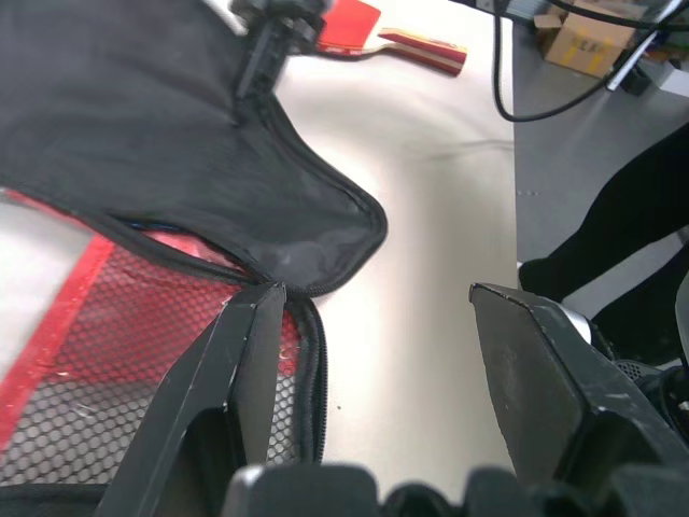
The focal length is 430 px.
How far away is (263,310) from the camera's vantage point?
8.1 cm

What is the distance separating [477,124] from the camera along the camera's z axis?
1.237ft

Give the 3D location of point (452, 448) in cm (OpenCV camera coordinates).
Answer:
(4.9, 8.5, 19.1)

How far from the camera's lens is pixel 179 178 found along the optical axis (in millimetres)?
246

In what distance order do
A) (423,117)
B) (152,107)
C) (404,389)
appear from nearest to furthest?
(404,389) → (152,107) → (423,117)

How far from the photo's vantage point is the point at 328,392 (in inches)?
7.62

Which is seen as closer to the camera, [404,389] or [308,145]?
[404,389]

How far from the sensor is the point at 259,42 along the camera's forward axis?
0.279 meters

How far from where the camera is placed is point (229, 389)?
0.063m

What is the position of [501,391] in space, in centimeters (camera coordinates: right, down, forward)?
(3.2, 2.7, 8.6)

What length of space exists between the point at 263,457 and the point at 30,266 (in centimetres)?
18.6

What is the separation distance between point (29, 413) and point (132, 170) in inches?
5.31

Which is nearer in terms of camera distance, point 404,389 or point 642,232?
point 404,389

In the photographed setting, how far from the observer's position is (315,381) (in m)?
0.192

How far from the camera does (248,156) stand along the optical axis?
0.272 metres

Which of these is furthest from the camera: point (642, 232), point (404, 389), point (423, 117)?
point (642, 232)

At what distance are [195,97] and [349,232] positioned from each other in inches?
5.63

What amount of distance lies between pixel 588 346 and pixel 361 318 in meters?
0.158

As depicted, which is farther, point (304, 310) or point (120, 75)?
point (120, 75)

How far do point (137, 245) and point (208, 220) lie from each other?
38 millimetres

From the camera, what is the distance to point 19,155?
228mm

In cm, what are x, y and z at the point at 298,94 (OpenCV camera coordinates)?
(-3.6, -13.2, 34.4)

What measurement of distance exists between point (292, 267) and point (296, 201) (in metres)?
0.051
